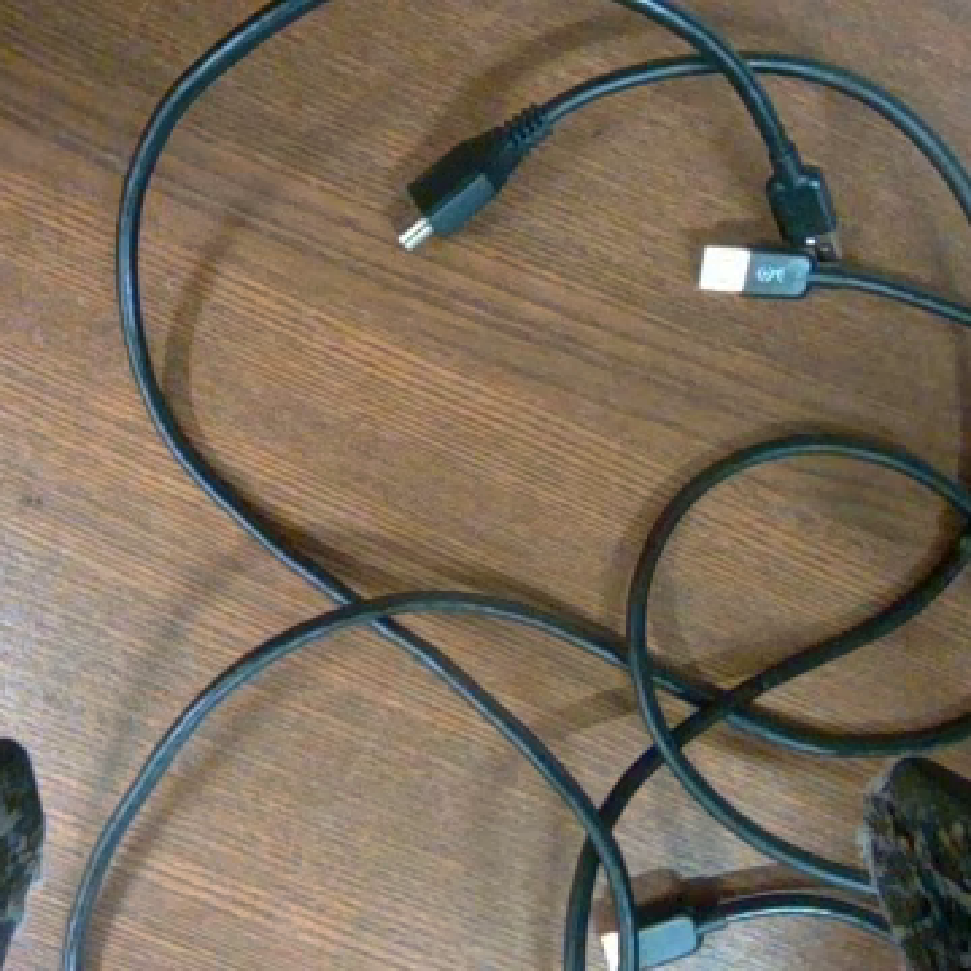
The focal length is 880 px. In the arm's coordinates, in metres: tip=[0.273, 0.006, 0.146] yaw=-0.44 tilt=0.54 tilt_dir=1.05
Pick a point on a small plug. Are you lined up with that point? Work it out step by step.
Small plug: pixel (454, 190)
Spot straight below the gripper: (447, 650)
Offset right in the image ≈ 0.000 m
Offset up in the image ≈ 0.126 m
Image right, in the arm's axes = (cos(yaw), sin(yaw)) = (cos(-0.44), sin(-0.44)) = (0.905, -0.426)
Image up, in the arm's axes = (-sin(yaw), cos(yaw)) = (0.426, 0.905)
Move = offset right · image right + offset up · image up = 0.000 · (0.905, -0.426) + 0.126 · (0.426, 0.905) = (0.054, 0.114) m
New position = tip + move = (0.273, 0.006) + (0.054, 0.114) = (0.327, 0.120) m
Length of the move = √(0.054² + 0.114²) = 0.126 m
Lined up (within 0.02 m)? 0.126 ≥ 0.02, so no
